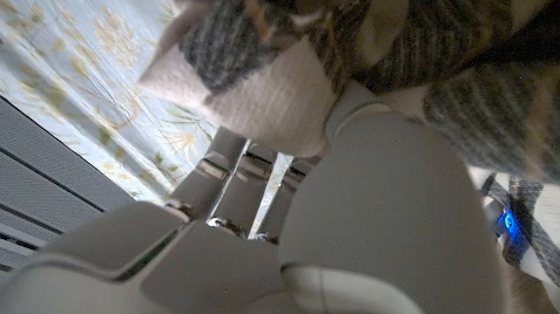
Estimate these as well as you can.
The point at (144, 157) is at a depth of 69.2 centimeters.
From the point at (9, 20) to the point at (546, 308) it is 81.9 centimeters.
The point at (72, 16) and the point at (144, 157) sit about 32.1 centimeters from each other.
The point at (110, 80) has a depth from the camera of 53.0 centimeters.
